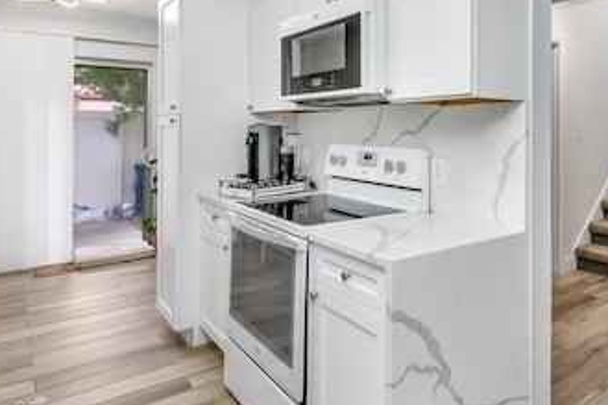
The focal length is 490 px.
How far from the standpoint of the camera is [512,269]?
1.67 meters

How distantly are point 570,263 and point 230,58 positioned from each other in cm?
321

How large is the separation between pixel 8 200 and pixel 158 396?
10.3 feet

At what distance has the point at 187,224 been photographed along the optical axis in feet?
10.2

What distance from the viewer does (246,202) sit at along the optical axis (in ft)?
8.32

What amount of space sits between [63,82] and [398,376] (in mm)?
4587

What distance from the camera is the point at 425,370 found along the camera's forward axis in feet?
4.93

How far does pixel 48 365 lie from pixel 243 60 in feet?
6.47

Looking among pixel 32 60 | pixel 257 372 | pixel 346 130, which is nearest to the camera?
pixel 257 372

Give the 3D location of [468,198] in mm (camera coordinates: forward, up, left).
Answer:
(1911, 15, -673)

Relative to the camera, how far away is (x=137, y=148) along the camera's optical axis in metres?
5.62

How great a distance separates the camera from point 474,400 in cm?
161

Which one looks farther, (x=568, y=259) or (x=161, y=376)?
(x=568, y=259)

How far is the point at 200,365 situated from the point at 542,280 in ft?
6.21

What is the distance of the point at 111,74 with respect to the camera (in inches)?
215

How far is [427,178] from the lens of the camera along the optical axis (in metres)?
2.10

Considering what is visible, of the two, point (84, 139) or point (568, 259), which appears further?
point (84, 139)

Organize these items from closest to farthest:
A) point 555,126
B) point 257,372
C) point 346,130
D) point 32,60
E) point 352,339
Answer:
1. point 352,339
2. point 257,372
3. point 346,130
4. point 555,126
5. point 32,60

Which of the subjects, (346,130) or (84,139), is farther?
(84,139)

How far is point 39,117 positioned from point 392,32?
4.13m

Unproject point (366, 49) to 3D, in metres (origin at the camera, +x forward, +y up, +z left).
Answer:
(1.79, 0.58, -0.25)

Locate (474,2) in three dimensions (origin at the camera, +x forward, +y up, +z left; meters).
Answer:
(1.41, 0.63, -0.54)

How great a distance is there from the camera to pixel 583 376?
94.3 inches
